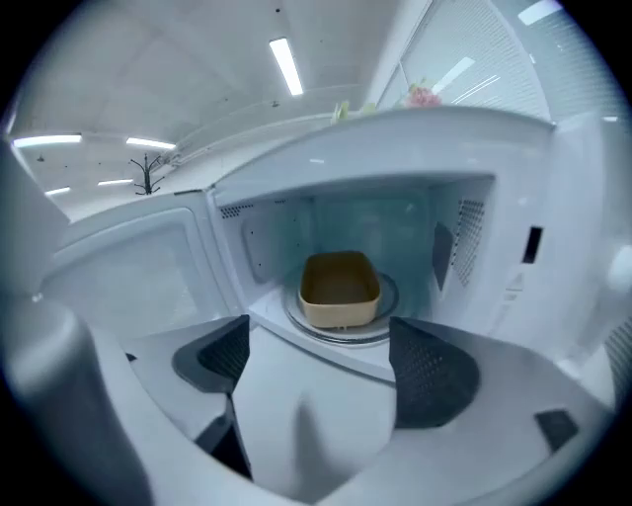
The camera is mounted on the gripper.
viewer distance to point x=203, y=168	3.85 meters
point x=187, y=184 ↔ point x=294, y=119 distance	4.28 meters
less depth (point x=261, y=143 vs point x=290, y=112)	point x=290, y=112
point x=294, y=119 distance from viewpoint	2.92 meters
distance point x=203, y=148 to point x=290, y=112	2.73 meters
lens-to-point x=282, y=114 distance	2.94 meters
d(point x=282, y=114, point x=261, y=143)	1.04 meters
